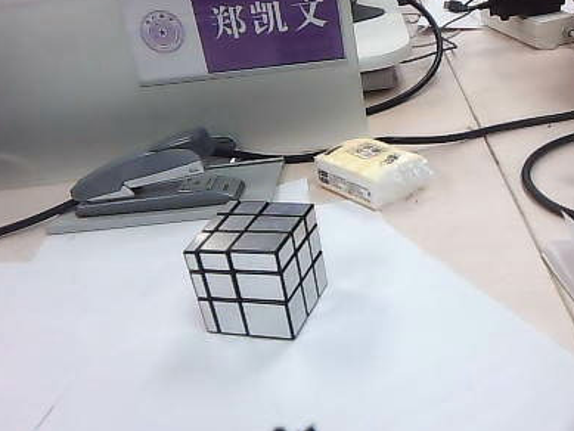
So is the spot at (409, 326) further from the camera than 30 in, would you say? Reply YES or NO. NO
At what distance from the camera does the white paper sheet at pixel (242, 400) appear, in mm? 353 mm
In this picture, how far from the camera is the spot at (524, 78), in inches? 27.4 in
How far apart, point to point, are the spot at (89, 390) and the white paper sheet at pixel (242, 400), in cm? 9.0 cm
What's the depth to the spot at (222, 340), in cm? 40.0 cm
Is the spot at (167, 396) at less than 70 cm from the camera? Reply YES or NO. YES
